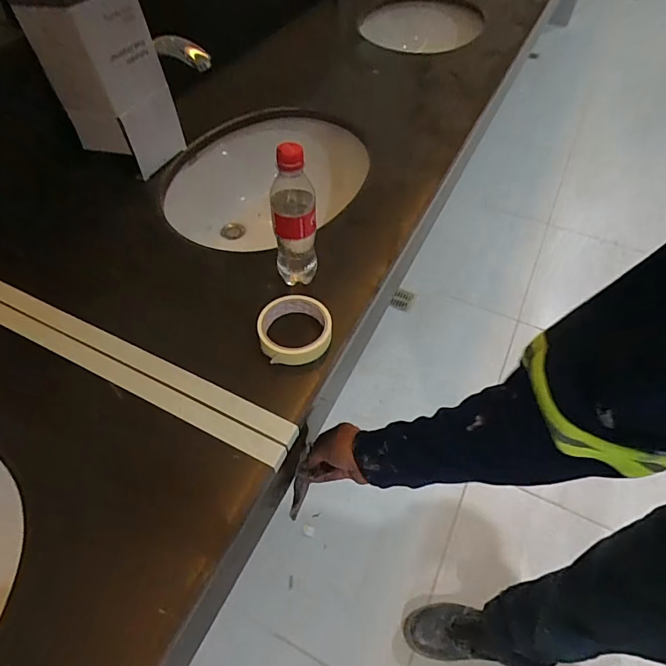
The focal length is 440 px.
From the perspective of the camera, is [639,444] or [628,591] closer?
[639,444]

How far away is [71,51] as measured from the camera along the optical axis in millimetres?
584

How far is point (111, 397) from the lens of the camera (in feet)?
1.65

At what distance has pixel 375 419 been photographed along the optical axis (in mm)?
1414

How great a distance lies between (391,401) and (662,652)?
2.968ft

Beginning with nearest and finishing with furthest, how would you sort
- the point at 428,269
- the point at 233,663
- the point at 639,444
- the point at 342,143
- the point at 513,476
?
the point at 639,444 → the point at 513,476 → the point at 342,143 → the point at 233,663 → the point at 428,269

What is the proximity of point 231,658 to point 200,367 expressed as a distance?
774 mm

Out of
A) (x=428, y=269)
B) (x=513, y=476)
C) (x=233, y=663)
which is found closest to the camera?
(x=513, y=476)

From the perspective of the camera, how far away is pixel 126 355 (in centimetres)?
53.7

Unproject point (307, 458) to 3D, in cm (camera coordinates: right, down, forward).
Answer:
(-3.7, 18.0, 63.2)

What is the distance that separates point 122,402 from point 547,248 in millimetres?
1841

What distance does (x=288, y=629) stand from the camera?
105.8cm

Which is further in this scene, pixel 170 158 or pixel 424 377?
pixel 424 377

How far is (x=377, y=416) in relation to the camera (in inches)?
56.12

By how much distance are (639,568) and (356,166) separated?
2.670 feet

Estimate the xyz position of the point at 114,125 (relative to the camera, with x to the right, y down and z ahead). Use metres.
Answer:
(-0.331, -0.313, 0.664)

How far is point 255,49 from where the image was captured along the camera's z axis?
111.6 centimetres

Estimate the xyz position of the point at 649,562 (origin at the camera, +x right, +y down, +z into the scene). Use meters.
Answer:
(0.388, 0.281, 0.539)

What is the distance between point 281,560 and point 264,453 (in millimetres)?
806

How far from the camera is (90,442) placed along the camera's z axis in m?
0.47

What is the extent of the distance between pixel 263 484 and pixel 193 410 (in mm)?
116

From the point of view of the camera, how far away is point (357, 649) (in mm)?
1042

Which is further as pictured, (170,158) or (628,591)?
(170,158)
